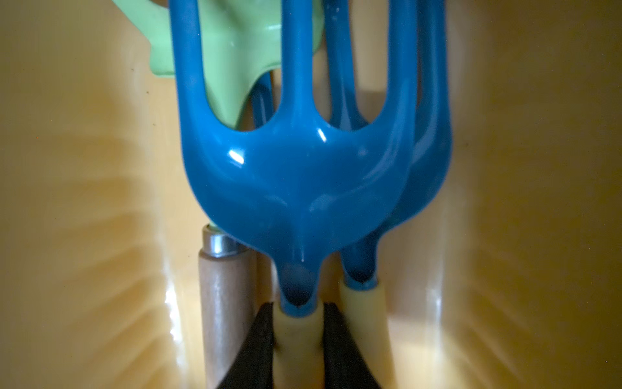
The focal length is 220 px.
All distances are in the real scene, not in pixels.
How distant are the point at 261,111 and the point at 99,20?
0.072 meters

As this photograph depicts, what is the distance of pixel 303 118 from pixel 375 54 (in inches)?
1.39

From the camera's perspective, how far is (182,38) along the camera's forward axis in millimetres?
77

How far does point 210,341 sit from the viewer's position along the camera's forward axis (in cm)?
8.5

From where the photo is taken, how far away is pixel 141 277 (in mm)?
104

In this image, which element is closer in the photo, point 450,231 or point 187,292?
point 450,231

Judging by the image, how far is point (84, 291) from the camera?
0.273 ft

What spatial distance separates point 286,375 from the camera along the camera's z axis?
0.239 feet

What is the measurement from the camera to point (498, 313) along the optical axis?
0.248 feet

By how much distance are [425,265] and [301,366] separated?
0.062 meters

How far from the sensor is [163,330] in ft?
0.373

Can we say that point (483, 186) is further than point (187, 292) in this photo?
No

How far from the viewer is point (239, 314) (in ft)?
0.277

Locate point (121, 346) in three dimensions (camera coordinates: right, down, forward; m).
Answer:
(-0.079, 0.064, 0.095)

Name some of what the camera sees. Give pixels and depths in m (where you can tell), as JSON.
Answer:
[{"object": "light green rake", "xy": [236, 50], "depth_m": 0.083}, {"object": "hand rake", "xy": [296, 175]}]

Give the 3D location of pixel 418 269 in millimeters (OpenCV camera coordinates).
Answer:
(50, 32, 94)

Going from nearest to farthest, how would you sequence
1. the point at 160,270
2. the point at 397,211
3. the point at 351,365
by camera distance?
the point at 351,365
the point at 397,211
the point at 160,270

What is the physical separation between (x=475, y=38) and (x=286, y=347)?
0.117m
